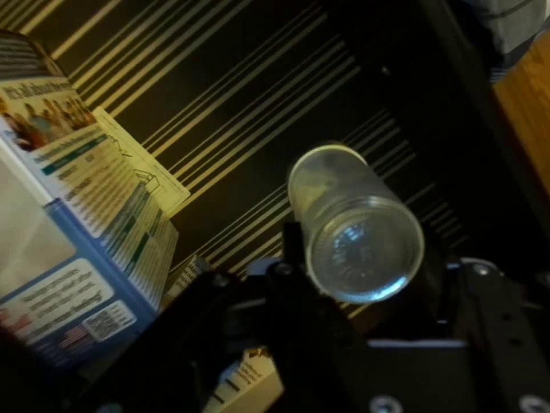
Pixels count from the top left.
The distance between the camera and the spot at pixel (59,251) comes out to 22.5 cm.
Looking through the camera, the spot at pixel (468,389) is about 8.3 cm away.
In this photo, of the spot at pixel (14,267) and the spot at pixel (246,205), the one closer to the camera is the spot at pixel (14,267).
